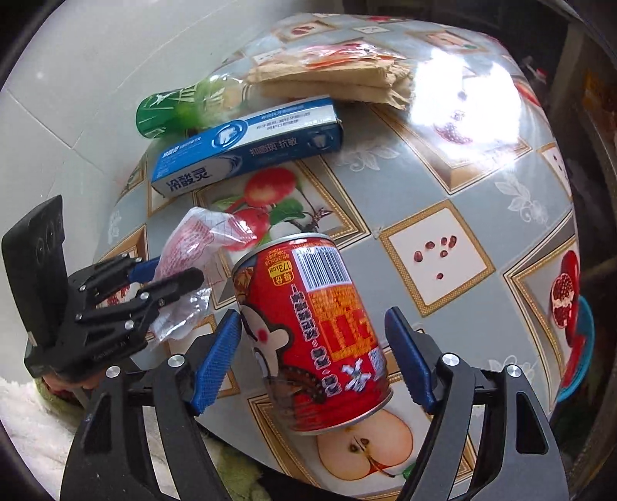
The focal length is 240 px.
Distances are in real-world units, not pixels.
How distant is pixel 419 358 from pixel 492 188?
22.9 cm

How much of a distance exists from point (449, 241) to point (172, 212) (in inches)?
12.94

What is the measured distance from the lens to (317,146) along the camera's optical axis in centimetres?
24.0

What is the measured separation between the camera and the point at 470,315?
0.167 meters

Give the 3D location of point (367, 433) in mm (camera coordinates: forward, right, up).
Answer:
(143, 44, -151)

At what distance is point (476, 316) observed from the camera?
0.542 feet

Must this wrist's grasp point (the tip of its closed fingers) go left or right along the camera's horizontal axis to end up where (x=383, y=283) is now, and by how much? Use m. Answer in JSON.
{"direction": "right", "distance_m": 0.059}

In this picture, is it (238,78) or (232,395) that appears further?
(238,78)

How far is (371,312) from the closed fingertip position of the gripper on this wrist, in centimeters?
7.8

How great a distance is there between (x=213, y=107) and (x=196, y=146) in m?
0.072

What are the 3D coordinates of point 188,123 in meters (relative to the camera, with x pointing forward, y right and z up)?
(0.280, -0.190, 0.190)

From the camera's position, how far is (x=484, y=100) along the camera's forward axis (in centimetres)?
24.5

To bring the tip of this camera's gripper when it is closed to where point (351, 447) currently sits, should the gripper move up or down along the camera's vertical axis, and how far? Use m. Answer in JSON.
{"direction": "down", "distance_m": 0.129}

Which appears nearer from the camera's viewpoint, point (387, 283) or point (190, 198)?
point (387, 283)

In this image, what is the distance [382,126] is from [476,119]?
0.153m

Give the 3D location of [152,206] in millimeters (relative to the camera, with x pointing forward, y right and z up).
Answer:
(286, -244, 63)

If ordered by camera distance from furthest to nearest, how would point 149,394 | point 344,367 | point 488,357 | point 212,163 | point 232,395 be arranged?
1. point 212,163
2. point 232,395
3. point 488,357
4. point 344,367
5. point 149,394

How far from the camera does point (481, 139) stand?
223 millimetres

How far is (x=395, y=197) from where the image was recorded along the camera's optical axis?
0.219 meters

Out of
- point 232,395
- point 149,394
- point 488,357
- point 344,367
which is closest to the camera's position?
point 149,394

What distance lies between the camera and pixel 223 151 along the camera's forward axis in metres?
0.228

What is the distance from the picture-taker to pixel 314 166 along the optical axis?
0.248 meters

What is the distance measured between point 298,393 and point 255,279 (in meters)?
0.060

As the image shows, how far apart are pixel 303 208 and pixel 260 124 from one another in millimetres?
112

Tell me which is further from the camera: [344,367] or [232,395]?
[232,395]

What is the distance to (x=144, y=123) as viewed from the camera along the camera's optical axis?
263 mm

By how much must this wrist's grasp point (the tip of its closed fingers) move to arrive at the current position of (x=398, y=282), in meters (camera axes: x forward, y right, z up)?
(0.064, 0.072, 0.007)
